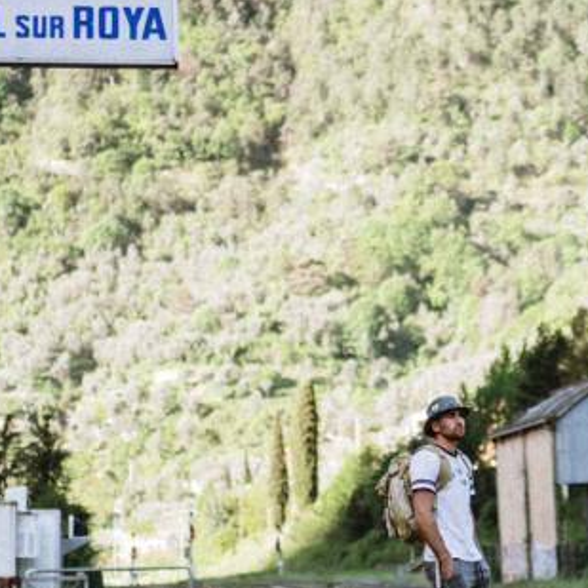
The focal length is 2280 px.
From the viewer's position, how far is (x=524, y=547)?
6952cm

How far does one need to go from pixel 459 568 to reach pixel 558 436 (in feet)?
170

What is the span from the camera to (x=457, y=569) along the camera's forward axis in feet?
43.9

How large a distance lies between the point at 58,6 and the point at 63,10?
4 centimetres

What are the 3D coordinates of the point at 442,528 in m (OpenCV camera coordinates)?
(0.87, 1.37, 13.39)

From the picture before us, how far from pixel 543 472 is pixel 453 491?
5413 centimetres

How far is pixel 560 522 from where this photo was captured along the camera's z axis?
65.4 meters

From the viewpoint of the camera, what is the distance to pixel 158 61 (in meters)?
12.6

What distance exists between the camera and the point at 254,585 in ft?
239

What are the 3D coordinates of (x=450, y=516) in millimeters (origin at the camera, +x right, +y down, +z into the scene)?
(915, 1306, 13384)

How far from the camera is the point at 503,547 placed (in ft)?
239

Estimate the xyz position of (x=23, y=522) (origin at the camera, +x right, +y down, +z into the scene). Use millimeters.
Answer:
(-5520, 4668, 46966)

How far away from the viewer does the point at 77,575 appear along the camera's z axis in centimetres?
3682

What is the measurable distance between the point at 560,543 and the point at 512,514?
23.0ft

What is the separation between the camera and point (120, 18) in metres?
12.6

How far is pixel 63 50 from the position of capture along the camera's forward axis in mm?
12473

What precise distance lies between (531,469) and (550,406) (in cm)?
203
